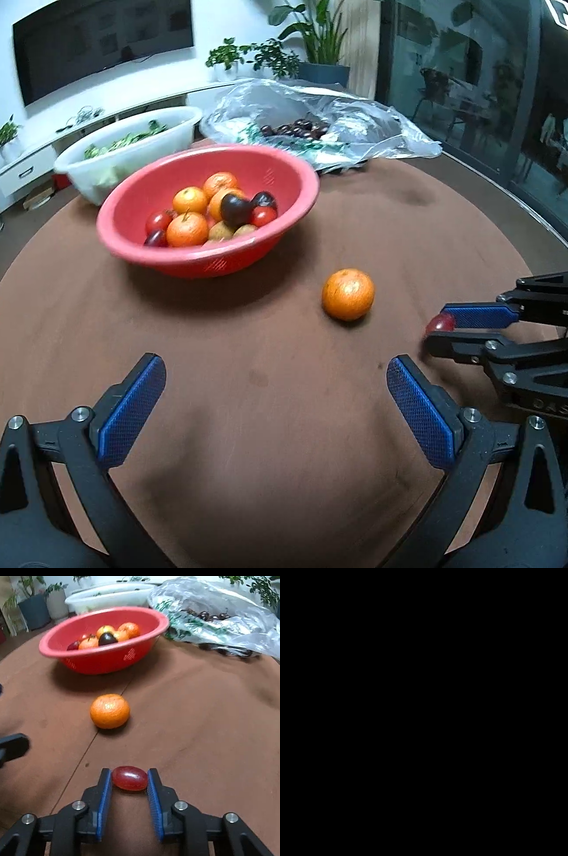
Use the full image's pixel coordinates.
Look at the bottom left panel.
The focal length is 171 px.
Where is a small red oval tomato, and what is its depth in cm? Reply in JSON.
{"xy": [129, 778], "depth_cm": 11.9}
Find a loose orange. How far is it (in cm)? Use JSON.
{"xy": [110, 711], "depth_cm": 14.4}
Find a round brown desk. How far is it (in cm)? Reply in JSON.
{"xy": [211, 732], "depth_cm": 15.2}
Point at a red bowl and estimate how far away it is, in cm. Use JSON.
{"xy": [100, 660], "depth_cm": 17.8}
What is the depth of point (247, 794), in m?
0.111
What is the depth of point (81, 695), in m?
0.202
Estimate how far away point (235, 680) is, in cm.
19.3
